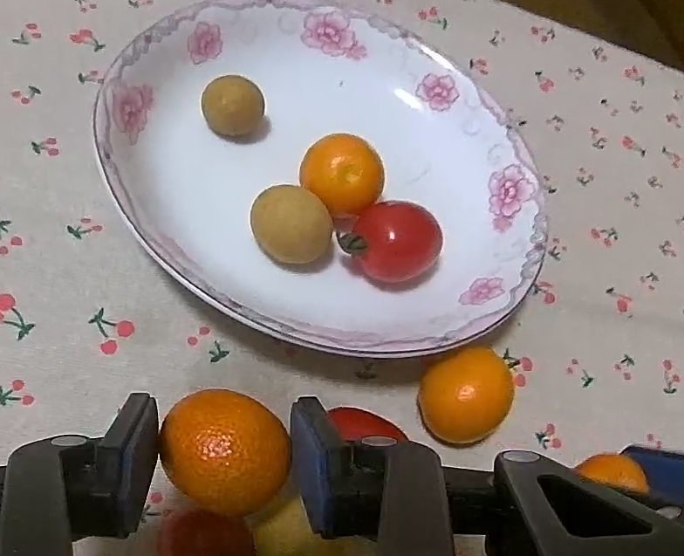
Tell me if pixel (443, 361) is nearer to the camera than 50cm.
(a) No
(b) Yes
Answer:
(b) Yes
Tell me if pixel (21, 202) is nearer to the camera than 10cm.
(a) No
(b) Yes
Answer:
(a) No
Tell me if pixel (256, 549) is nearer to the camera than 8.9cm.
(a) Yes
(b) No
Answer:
(b) No
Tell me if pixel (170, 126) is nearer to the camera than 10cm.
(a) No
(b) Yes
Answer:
(a) No
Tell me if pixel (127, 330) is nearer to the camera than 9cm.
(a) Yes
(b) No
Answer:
(b) No
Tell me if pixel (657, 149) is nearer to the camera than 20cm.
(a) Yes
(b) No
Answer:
(b) No
